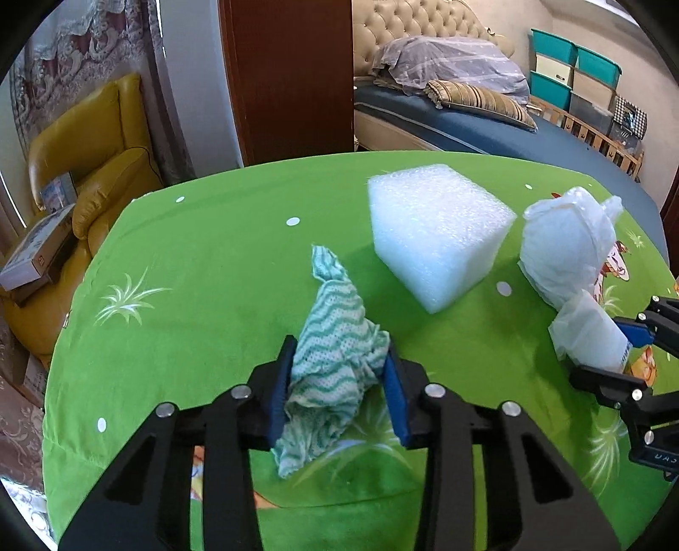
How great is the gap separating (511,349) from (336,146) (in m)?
0.58

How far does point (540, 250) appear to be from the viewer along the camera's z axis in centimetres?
11.9

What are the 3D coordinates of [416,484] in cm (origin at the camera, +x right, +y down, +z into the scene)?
(3.2, 8.7, 8.1)

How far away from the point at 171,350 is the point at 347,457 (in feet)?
0.37

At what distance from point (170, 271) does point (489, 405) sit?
0.720 ft

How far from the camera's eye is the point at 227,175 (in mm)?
258

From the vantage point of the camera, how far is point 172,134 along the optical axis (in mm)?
1041

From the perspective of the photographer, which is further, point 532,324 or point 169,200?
point 169,200

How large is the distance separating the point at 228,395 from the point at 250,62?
555mm

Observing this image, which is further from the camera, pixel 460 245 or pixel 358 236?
pixel 358 236

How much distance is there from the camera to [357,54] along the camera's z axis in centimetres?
121.1

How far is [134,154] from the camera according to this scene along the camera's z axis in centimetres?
72.4

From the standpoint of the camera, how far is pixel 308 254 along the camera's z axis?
17.0 cm

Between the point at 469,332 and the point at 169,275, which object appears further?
the point at 169,275

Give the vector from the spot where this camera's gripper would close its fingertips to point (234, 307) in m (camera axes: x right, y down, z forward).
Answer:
(-0.061, -0.018, 0.014)

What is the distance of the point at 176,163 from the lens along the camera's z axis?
1168 millimetres

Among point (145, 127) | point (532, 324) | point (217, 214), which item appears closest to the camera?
point (532, 324)

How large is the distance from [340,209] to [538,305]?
16.2 centimetres

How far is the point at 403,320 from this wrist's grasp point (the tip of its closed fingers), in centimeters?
3.7

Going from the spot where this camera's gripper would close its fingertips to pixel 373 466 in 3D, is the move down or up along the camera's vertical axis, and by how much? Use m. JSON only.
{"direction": "down", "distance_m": 0.044}

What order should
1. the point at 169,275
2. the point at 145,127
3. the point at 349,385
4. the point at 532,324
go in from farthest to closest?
1. the point at 145,127
2. the point at 169,275
3. the point at 532,324
4. the point at 349,385

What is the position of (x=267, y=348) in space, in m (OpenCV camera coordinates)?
(-0.037, 0.036, 0.128)

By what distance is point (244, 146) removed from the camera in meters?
0.48

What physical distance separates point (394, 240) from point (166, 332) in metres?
0.14

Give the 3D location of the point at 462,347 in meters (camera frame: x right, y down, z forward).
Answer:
(0.064, 0.036, 0.122)

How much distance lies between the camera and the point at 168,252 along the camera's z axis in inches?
7.12

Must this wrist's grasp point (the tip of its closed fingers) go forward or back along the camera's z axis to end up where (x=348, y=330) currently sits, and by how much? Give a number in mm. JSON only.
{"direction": "back", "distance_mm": 36}
